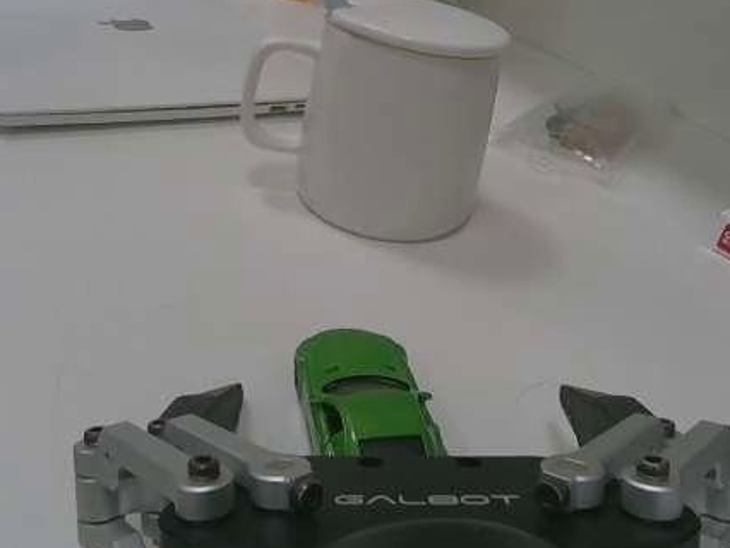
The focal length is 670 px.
What depth does the camera see pixel (19,119) at?
Approximately 13.6 inches.
What depth does the camera see pixel (340,357) at?
Approximately 8.4 inches.
What depth does the camera see pixel (520,233) at?
Approximately 13.6 inches.
What depth does the camera see pixel (141,305) at?
Approximately 9.8 inches.
What depth does the camera see pixel (311,16) at?
Approximately 25.9 inches.
What depth does the camera see pixel (273,12) at?
Approximately 25.4 inches.
I'd like the distance from the camera to pixel (143,256).
Pixel (143,256) sits about 10.9 inches away.
